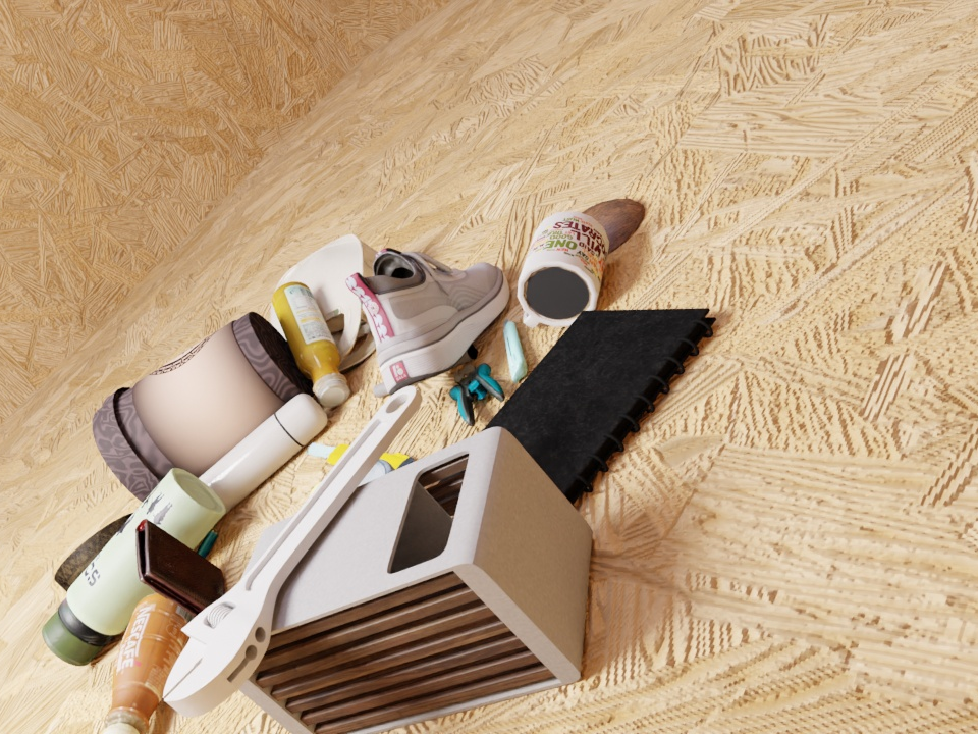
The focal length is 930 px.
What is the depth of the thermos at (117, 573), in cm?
102.0
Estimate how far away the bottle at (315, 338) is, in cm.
115.4
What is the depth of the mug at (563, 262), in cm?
90.7
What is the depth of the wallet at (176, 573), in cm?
91.8
